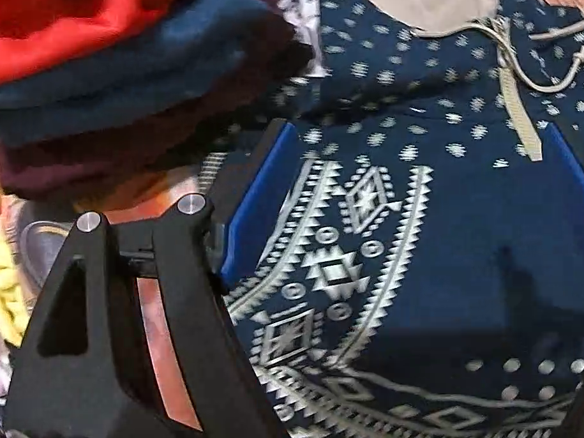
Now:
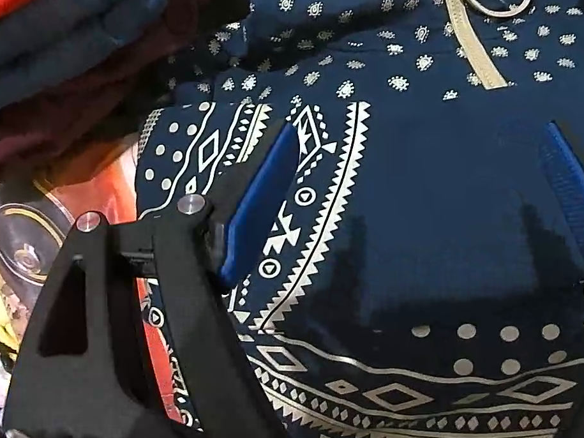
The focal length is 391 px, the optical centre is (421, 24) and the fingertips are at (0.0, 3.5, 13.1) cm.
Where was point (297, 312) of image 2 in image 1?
[367, 350]
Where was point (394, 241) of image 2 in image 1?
[453, 289]
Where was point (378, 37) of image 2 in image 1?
[438, 105]
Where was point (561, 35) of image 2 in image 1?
out of view
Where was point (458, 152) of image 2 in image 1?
[507, 214]
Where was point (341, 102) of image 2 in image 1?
[405, 164]
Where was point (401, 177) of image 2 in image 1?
[459, 235]
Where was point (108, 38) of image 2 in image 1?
[183, 90]
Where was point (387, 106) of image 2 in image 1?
[446, 171]
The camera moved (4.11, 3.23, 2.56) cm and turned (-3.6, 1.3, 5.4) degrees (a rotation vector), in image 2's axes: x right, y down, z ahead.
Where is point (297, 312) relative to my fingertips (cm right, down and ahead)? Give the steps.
Match in image 1: (367, 350)
Lens distortion: too large to triangulate
Depth ~ 14.3 cm
Right of the camera ~ -5.9 cm
Down from the camera ~ 13.8 cm
Offset = (right, down, depth) - fingertips = (-5.9, 13.8, 14.3) - (0.0, 3.5, 13.1) = (-5.9, 10.3, 1.2) cm
Is that point where the fingertips would close? no
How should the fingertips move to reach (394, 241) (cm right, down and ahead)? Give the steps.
Match in image 1: (453, 289)
Lens distortion: too large to triangulate
Depth ~ 17.1 cm
Right of the camera ~ -1.3 cm
Down from the camera ~ 10.6 cm
Offset = (right, down, depth) - fingertips = (-1.3, 10.6, 17.1) - (0.0, 3.5, 13.1) = (-1.3, 7.1, 4.0) cm
Is that point where the fingertips would close? no
